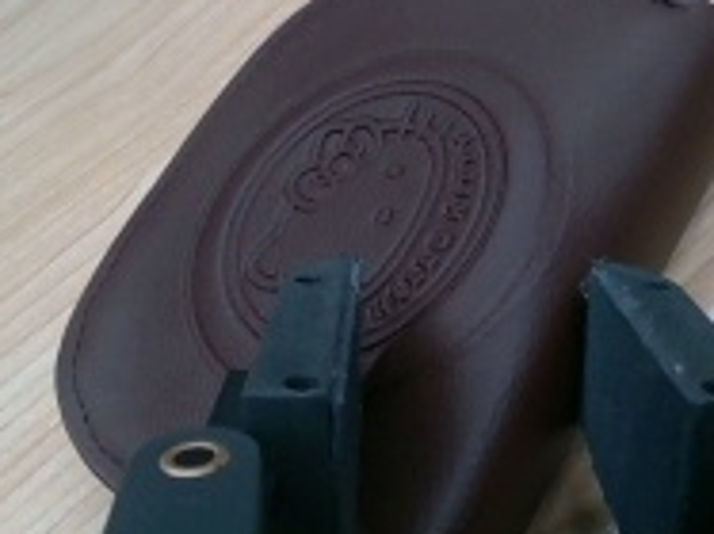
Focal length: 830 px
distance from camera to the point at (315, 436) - 7.4 cm
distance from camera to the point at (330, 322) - 8.6 cm
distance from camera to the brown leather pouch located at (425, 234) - 11.9 cm
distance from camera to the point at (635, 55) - 12.1 cm
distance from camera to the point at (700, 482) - 6.9 cm
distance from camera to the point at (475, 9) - 14.3 cm
